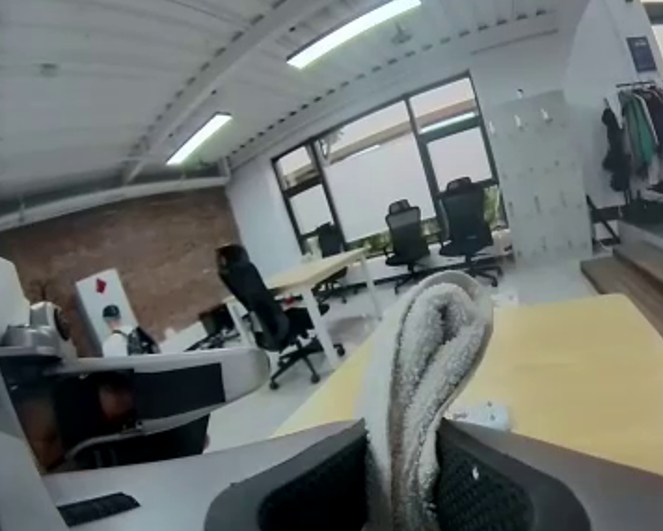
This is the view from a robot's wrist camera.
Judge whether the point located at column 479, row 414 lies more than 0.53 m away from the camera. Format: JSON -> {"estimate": false}
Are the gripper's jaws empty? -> No, they hold a folded cloth.
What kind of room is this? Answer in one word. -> Office
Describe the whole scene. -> A gripper with dark pads holds a folded, light-coloured fuzzy cloth above a pale yellow tabletop. Behind it is a room with black swivel chairs, a light-topped desk, large windows and a brick wall. Clothes hang on a rack at the right, and a person in a cap is at the left.
